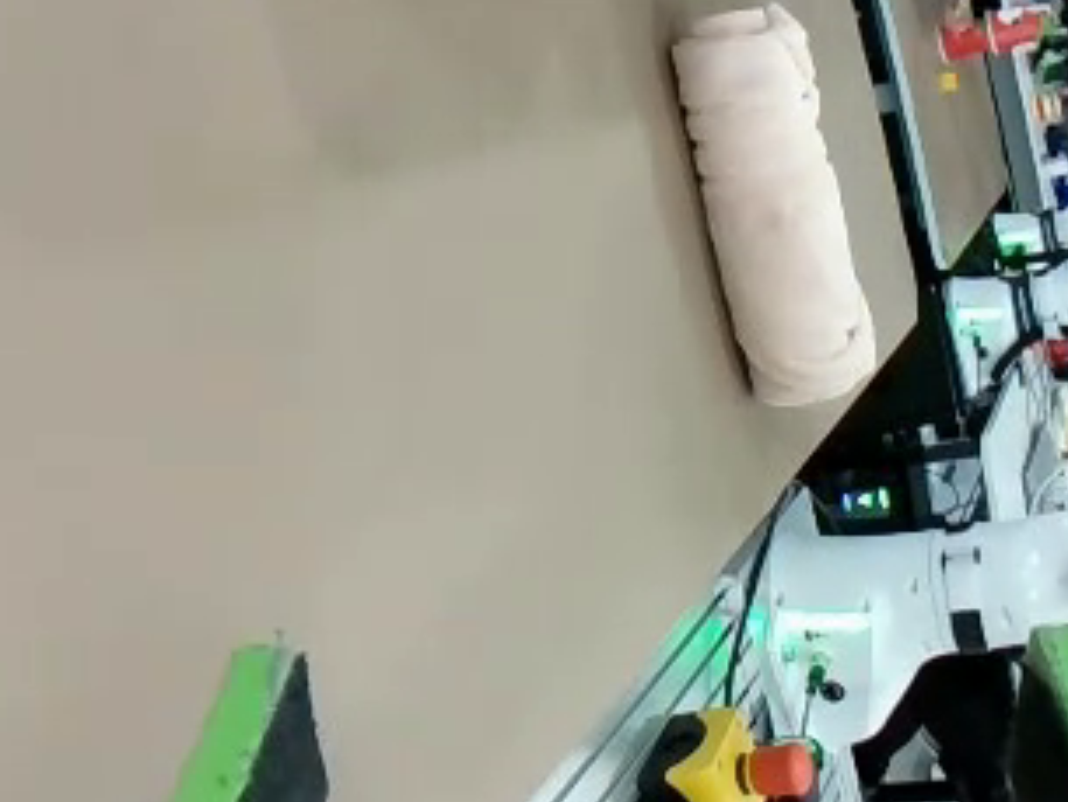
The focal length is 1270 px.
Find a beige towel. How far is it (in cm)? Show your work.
Position in the image: (740, 61)
Edge pixels: (729, 12), (819, 401)
Apparent size = √((819 - 729)² + (401 - 12)²) = 399 px
Actual size ≈ 21.3 cm
Distance = focal length × actual size / apparent size = 1270 × 21.3 / 399 = 67.8 cm
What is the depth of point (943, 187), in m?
2.29
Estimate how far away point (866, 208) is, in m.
1.06
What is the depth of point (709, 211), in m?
0.69
